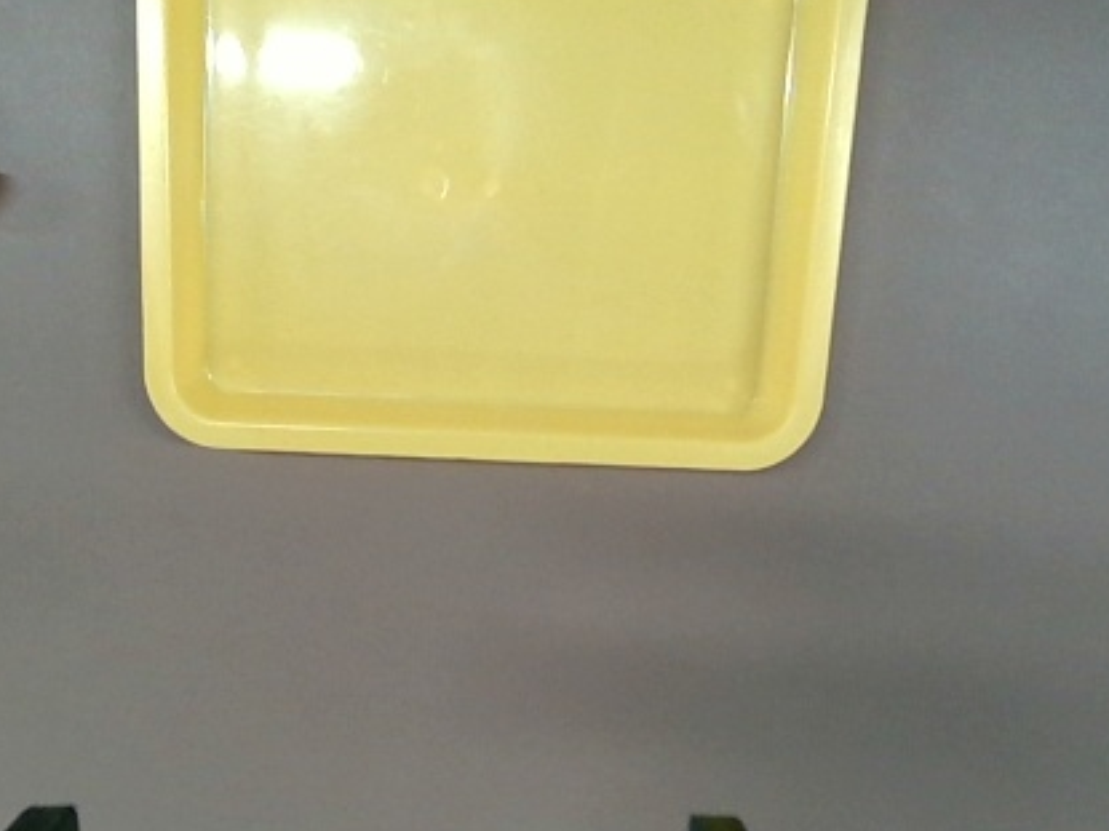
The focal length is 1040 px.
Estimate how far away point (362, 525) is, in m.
0.552
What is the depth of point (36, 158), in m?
0.517
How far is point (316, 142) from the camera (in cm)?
51.1
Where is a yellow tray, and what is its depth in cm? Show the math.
Location: (493, 148)
Edges: (142, 155), (844, 184)
Apparent size = √((844 − 142)² + (184 − 155)²) = 703 px
Physical size ≈ 33.4 cm
Depth = focal length × physical size / apparent size = 1040 × 33.4 / 703 = 49.4 cm
